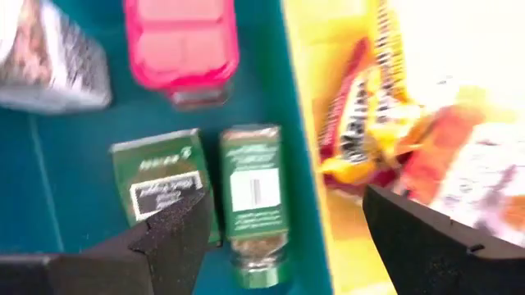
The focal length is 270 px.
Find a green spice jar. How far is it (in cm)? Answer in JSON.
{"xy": [252, 167], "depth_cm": 17.5}
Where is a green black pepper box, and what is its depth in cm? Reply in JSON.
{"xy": [159, 162], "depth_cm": 17.3}
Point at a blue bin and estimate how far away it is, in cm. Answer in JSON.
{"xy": [59, 199], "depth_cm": 19.9}
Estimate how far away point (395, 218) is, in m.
0.084
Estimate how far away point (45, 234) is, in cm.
19.3
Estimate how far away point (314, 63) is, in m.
0.221
